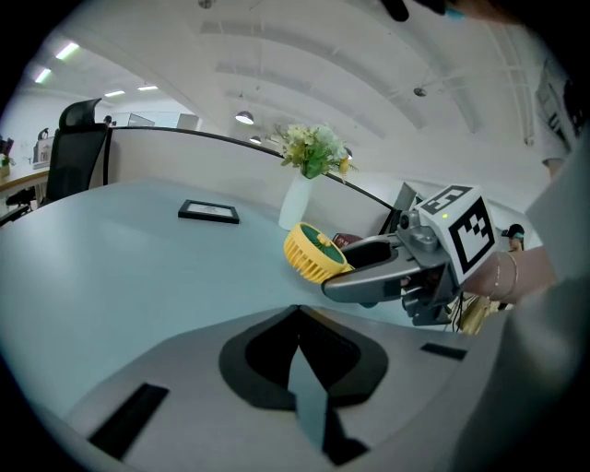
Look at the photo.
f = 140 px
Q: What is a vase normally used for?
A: It is used for holding and displaying flowers.
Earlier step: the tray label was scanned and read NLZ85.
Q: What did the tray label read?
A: NLZ85
Q: What distance is the point near (x=312, y=251) from the camera at?
A: About 13.2 centimetres
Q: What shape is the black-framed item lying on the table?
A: Flat and rectangular
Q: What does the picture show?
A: A gripper with a black-and-white marker cube holds a yellow and green round object over a pale table, with a vase of flowers and a black-framed item behind it.
Q: What's the range from the camera to pixel (x=283, y=273)?
A: About 24.0 centimetres
Q: Tell me how far it is between the point near (x=312, y=251) and pixel (x=283, y=273).
A: About 12.5 centimetres
